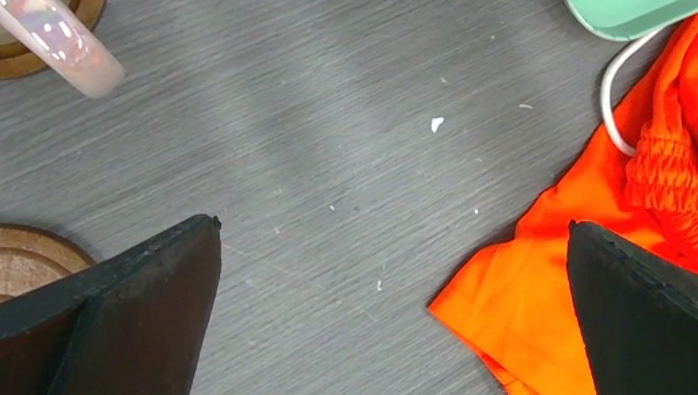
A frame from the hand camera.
[request] Tell me how far it is between the surface at <490, 14> and the surface at <351, 226>. (in inches) Digits only.
[reply] 6.3
[request] what is distance of the surface at <7, 200> to the camera
(in inches) Digits only.
[reply] 12.2
[request] Tell me the distance from the viewpoint to the surface at <697, 239>. (in inches) Digits only.
[reply] 14.4
[request] What's the z-distance of the surface at <486, 349> from the camera? (in inches) Digits only.
[reply] 14.7
[request] camera to the surface at <351, 226> distance pls
(in inches) Digits only.
[reply] 14.0
[request] what depth is the surface at <48, 167> at
(in inches) Digits only.
[reply] 12.3
